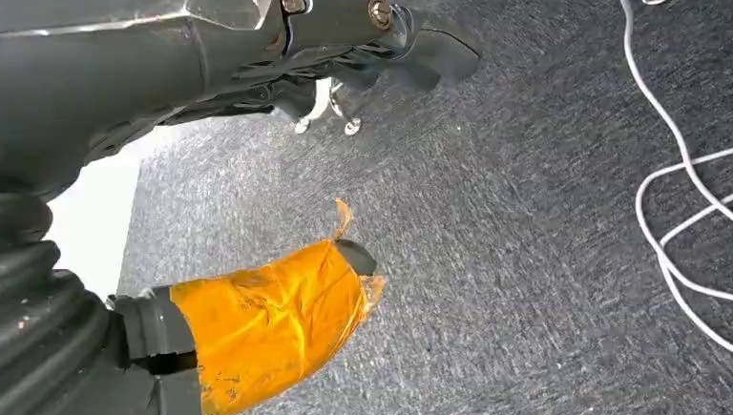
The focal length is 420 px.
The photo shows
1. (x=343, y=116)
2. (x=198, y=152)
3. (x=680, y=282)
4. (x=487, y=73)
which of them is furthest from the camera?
(x=198, y=152)

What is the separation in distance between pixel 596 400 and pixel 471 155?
453 mm

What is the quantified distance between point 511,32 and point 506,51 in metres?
0.050

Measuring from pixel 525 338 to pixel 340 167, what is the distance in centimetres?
58.3

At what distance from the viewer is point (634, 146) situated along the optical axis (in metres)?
0.637

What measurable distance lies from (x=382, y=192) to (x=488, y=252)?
284 mm

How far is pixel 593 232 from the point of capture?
24.19 inches

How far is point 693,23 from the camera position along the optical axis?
66.6 centimetres

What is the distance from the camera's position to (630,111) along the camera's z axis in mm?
666

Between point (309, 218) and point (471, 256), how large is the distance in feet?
1.415

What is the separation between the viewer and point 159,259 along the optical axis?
135.0cm

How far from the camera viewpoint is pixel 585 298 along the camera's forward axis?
580 millimetres

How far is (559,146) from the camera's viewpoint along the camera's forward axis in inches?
27.85

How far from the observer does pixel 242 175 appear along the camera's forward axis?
127.7cm

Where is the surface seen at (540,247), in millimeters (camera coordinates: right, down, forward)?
(268, 62, 647)

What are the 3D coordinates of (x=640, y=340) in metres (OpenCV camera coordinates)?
(0.341, 0.166, 0.523)

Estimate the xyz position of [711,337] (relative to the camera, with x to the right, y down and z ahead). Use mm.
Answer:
(395, 149, 484)

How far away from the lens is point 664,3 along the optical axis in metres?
0.709

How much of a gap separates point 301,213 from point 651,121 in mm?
723

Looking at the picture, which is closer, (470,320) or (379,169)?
(470,320)

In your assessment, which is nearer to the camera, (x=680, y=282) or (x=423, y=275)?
(x=680, y=282)

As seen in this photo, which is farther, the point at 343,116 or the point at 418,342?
the point at 343,116

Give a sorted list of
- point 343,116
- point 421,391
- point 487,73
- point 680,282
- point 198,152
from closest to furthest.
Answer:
point 680,282 → point 421,391 → point 487,73 → point 343,116 → point 198,152
